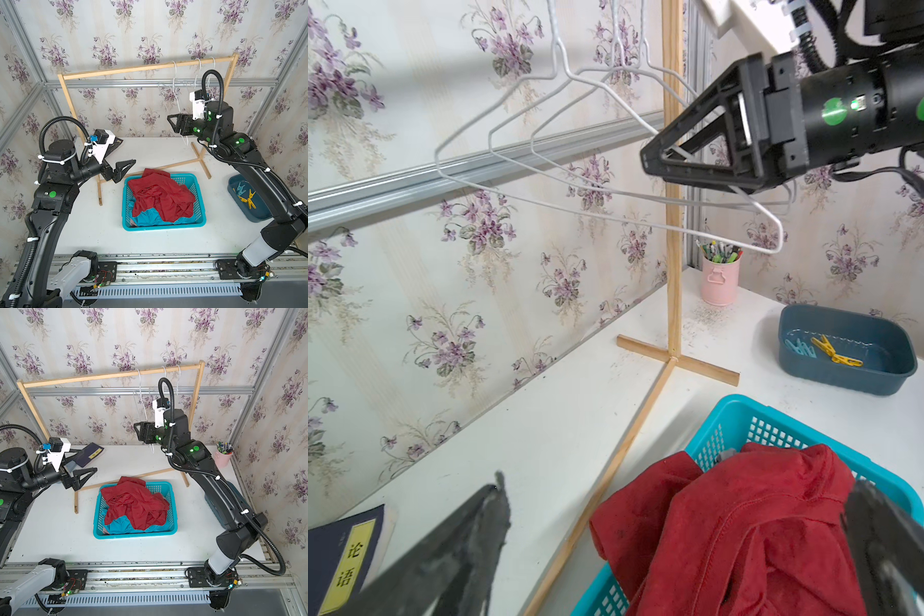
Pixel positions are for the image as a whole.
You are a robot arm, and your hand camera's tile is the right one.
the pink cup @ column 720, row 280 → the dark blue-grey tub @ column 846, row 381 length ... 33.8 cm
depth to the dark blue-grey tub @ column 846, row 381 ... 57.7 cm
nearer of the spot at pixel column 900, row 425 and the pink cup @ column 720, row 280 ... The spot at pixel column 900, row 425
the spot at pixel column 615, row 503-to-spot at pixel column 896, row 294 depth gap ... 26.6 cm
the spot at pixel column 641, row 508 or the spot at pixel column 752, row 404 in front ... The spot at pixel column 641, row 508
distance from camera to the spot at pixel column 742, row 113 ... 17.7 cm
